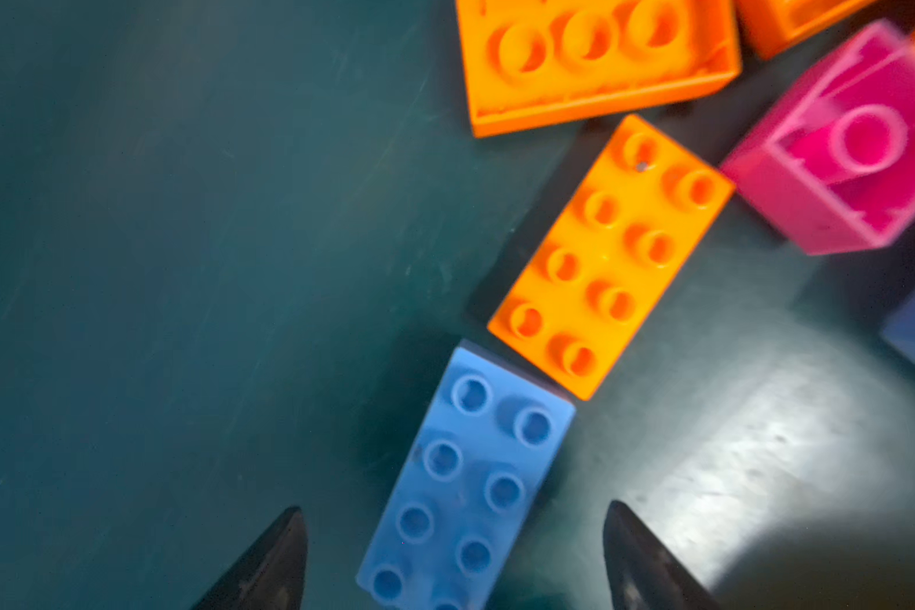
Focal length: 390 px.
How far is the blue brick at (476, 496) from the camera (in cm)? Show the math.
Real size ≈ 3.4 cm
Opposite edges: (404, 464), (525, 518)
Size in the image = √((525 - 404)² + (518 - 464)²) = 133 px
Distance from the camera = focal length · real size / size in the image = 390 · 3.4 / 133 = 10.0 cm
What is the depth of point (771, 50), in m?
0.097
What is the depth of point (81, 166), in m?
0.123
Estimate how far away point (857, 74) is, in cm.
8.8
